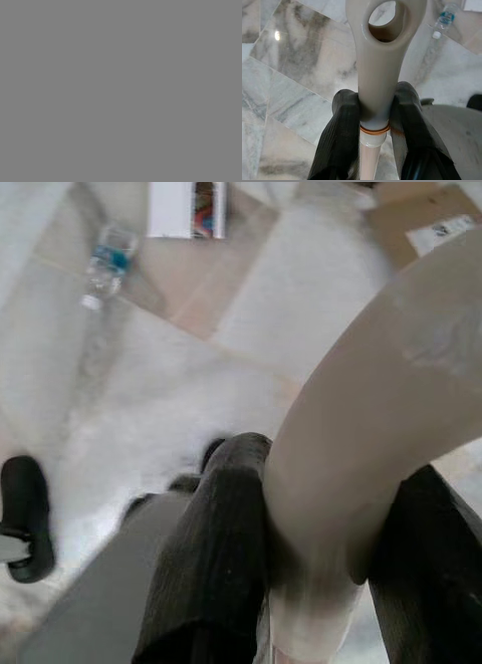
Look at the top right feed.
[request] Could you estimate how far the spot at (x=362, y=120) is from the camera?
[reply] 3.6 inches.
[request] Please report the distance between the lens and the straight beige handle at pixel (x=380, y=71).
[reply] 2.6 inches.
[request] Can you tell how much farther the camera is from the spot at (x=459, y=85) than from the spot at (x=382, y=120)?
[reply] 20.4 inches.
